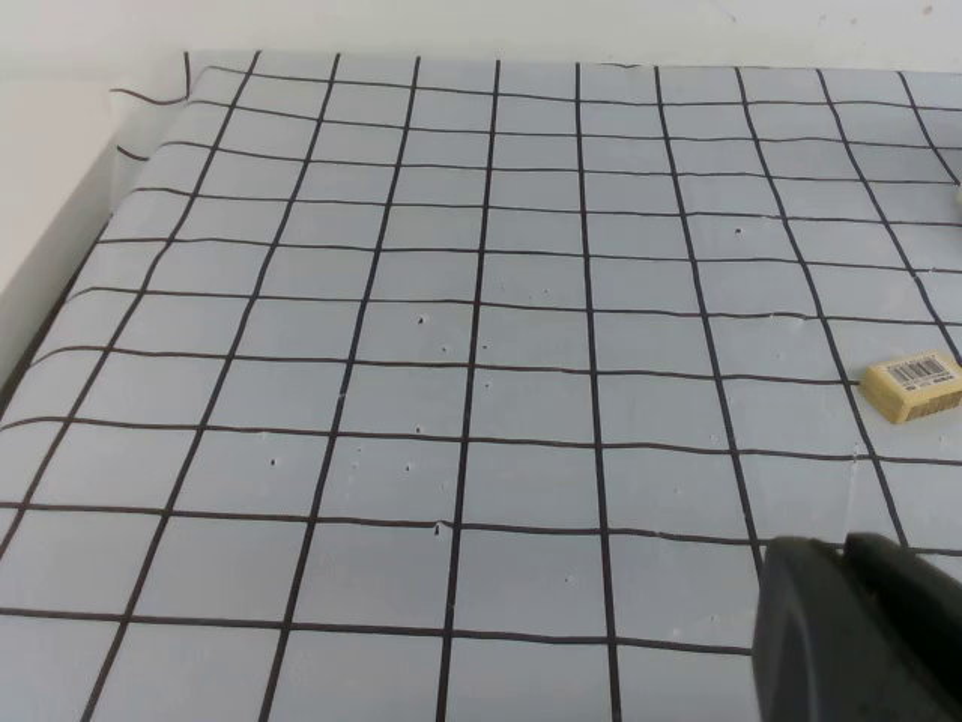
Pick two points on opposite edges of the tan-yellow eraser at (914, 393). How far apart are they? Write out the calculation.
Actual size ≈ 2.4 cm
Edge pixels: (903, 356), (921, 415)
Size in pixels = sqrt((921 - 903)^2 + (415 - 356)^2) = 62 px
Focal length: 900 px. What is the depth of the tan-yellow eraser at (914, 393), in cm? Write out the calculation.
Distance from the camera = focal length * actual size / size in pixels = 900 * 2.4 / 62 = 34.8 cm
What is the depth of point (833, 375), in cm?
36.9
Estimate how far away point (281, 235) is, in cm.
44.5
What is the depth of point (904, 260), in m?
0.43
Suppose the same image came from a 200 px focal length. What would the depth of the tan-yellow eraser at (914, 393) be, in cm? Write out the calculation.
Distance from the camera = focal length * actual size / size in pixels = 200 * 2.4 / 62 = 7.7 cm
